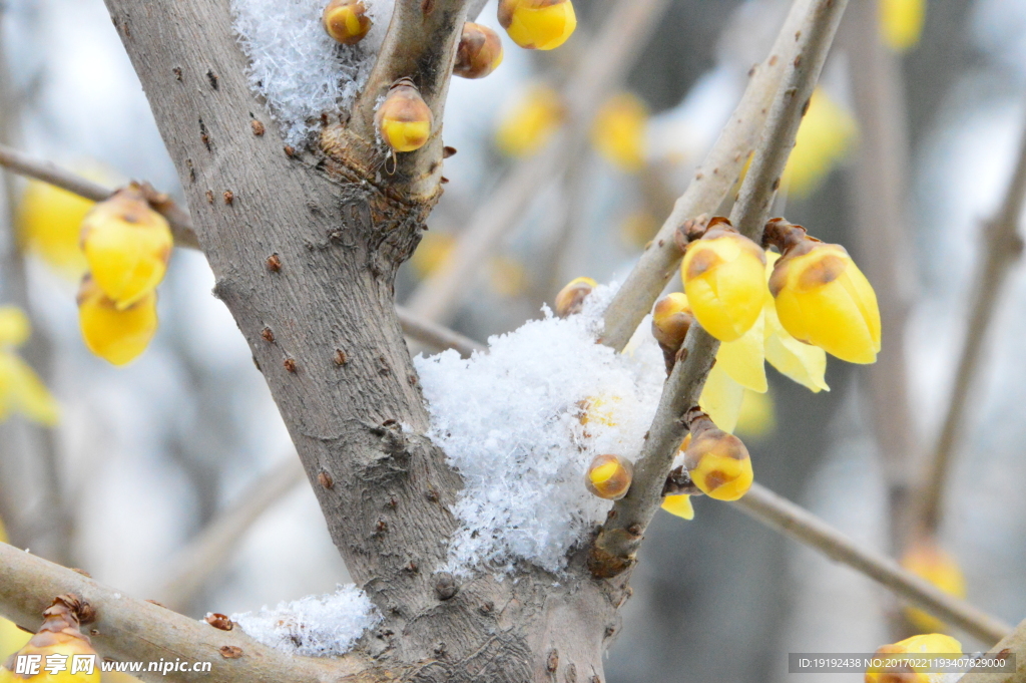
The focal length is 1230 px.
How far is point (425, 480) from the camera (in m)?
0.142
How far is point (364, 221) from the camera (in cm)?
14.4
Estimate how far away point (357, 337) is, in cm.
14.2
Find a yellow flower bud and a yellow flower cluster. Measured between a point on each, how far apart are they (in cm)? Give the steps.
Yellow flower bud: at (824, 296), depth: about 12.5 cm
Yellow flower cluster: at (123, 273), depth: about 15.0 cm
Offset across the image: about 7.9 cm
Depth offset = 15.0 - 12.5 = 2.5 cm
Distance = sqrt(offset across the image^2 + depth offset^2) = sqrt(7.9^2 + 2.5^2) = 8.3 cm
